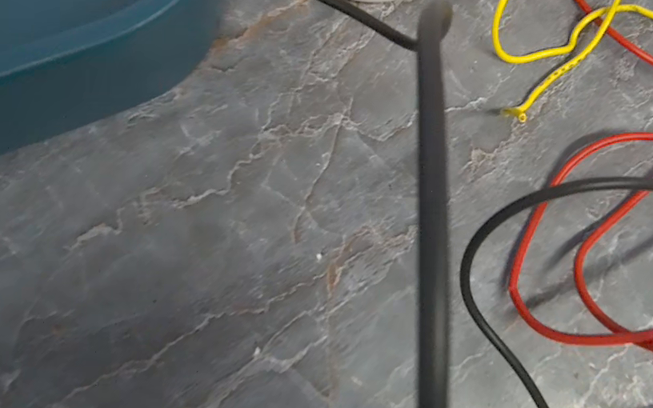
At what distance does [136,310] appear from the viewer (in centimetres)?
18.6

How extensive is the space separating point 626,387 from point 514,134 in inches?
3.88

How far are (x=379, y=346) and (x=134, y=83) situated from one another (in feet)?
0.358

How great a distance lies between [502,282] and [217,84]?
12.4 centimetres

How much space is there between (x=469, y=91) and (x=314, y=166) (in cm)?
6.9

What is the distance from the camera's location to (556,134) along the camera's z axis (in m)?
0.208

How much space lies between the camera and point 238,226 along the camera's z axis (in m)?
0.193

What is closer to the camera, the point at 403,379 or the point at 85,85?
the point at 85,85

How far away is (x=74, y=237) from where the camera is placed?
19.0 cm

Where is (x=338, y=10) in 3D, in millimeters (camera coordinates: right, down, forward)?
(6, -72, 211)

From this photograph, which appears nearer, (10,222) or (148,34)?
(148,34)

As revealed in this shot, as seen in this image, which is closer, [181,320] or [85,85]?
[85,85]

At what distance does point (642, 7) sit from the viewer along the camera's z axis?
0.716 feet

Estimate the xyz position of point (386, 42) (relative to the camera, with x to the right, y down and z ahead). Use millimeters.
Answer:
(25, -60, 210)

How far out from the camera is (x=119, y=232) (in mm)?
191

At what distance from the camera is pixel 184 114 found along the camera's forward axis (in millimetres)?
200

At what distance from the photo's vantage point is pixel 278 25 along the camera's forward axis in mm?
209

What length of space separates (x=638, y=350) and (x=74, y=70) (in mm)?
203

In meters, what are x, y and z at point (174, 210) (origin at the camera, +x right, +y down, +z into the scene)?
(-0.048, 0.001, 0.193)

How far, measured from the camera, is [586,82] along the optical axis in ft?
0.701

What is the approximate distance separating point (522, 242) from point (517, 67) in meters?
0.069
